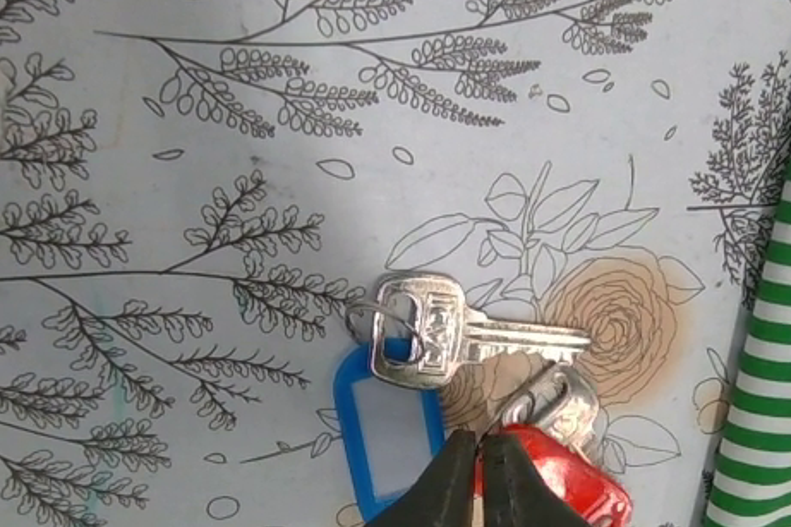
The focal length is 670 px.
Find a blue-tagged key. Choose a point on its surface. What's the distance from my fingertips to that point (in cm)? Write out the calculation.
Where the fingertips would meet: pixel (474, 447), depth ~ 14.9 cm
Blue-tagged key: pixel (393, 431), depth ~ 14.7 cm
Forward = object depth - fingertip depth = 14.7 - 14.9 = -0.2 cm
Right of the fingertips ~ -1.8 cm
Down from the fingertips ~ -0.4 cm
Distance = sqrt(forward**2 + right**2 + down**2) = sqrt((-0.2)**2 + (-1.8)**2 + (-0.4)**2) = 1.9 cm
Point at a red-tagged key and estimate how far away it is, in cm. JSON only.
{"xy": [596, 496], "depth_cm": 16.4}
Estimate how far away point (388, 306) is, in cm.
13.8
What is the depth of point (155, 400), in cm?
12.9
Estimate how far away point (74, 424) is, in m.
0.126
